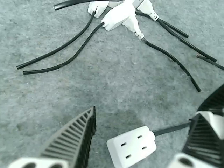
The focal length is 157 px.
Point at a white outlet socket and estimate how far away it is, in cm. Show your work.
Pixel: (131, 146)
Edge pixels: (111, 156), (155, 138)
Span in pixels = √((155 − 111)² + (156 − 138)²) = 48 px
Physical span ≈ 5.2 cm
Depth = focal length × physical span ÷ span in pixels = 157 × 5.2 ÷ 48 = 17.0 cm
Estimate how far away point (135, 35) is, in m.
0.26
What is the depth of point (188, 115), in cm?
22.6
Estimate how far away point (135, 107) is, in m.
0.20
